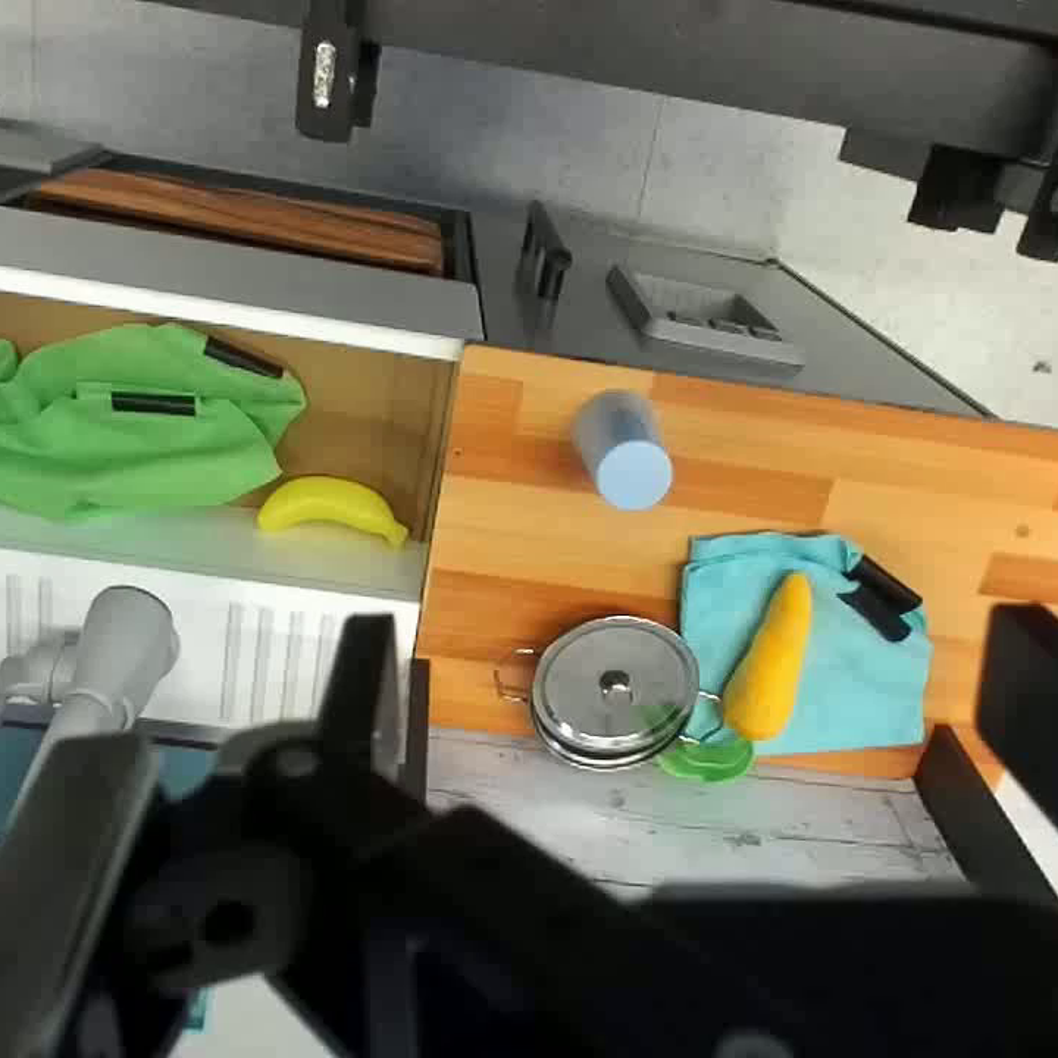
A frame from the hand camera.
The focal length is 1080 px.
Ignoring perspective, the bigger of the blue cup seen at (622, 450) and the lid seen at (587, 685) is the lid.
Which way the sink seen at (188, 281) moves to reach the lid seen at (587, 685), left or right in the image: right.
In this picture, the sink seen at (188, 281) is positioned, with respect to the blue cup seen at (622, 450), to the left.
